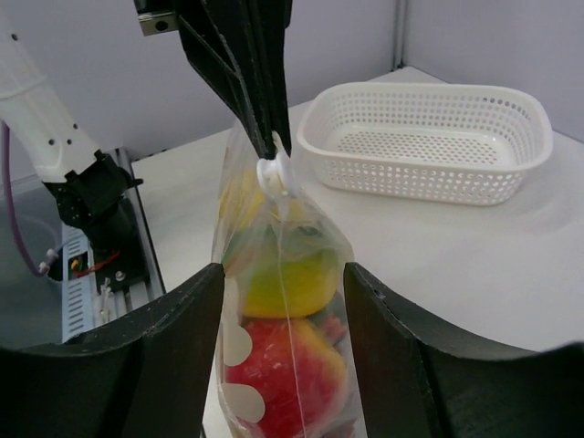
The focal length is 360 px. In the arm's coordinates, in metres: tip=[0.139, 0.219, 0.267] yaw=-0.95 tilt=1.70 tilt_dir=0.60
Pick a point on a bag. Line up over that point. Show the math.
Bag: at (284, 319)
Spot straight below the gripper: (290, 312)
Gap right in the picture ≈ -0.004 m
Gap up in the picture ≈ -0.001 m
Picture right, in the arm's axes = (cos(yaw), sin(yaw)) = (cos(-0.95), sin(-0.95)) = (0.582, -0.813)
Picture up, in the arm's axes = (-sin(yaw), cos(yaw)) = (0.813, 0.582)
Move = gap right × picture right + gap up × picture up = -0.004 × (0.582, -0.813) + (-0.001) × (0.813, 0.582) = (-0.003, 0.003) m
Goal = tip + move = (0.139, 0.219) + (-0.003, 0.003) = (0.136, 0.222) m
Distance to move = √((-0.003)² + 0.003²) = 0.004 m
Lined up to begin with (within 0.02 m)? 0.004 < 0.02, so yes
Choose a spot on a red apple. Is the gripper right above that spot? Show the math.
Red apple: at (285, 366)
Spot straight below the gripper: (290, 312)
Gap right in the picture ≈ -0.005 m
Gap up in the picture ≈ -0.016 m
Picture right, in the arm's axes = (cos(yaw), sin(yaw)) = (cos(-0.95), sin(-0.95)) = (0.582, -0.813)
Picture up, in the arm's axes = (-sin(yaw), cos(yaw)) = (0.813, 0.582)
Move = gap right × picture right + gap up × picture up = -0.005 × (0.582, -0.813) + (-0.016) × (0.813, 0.582) = (-0.016, -0.005) m
Goal = tip + move = (0.139, 0.219) + (-0.016, -0.005) = (0.123, 0.214) m
Distance to move = √((-0.016)² + (-0.005)²) = 0.017 m
Lined up (within 0.02 m)? 0.017 < 0.02, so yes
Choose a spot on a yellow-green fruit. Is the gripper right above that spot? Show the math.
Yellow-green fruit: at (278, 278)
Spot straight below the gripper: (290, 312)
Gap right in the picture ≈ -0.004 m
Gap up in the picture ≈ 0.010 m
Picture right, in the arm's axes = (cos(yaw), sin(yaw)) = (cos(-0.95), sin(-0.95)) = (0.582, -0.813)
Picture up, in the arm's axes = (-sin(yaw), cos(yaw)) = (0.813, 0.582)
Move = gap right × picture right + gap up × picture up = -0.004 × (0.582, -0.813) + 0.010 × (0.813, 0.582) = (0.006, 0.009) m
Goal = tip + move = (0.139, 0.219) + (0.006, 0.009) = (0.145, 0.228) m
Distance to move = √(0.006² + 0.009²) = 0.011 m
Lined up (within 0.02 m)? 0.011 < 0.02, so yes
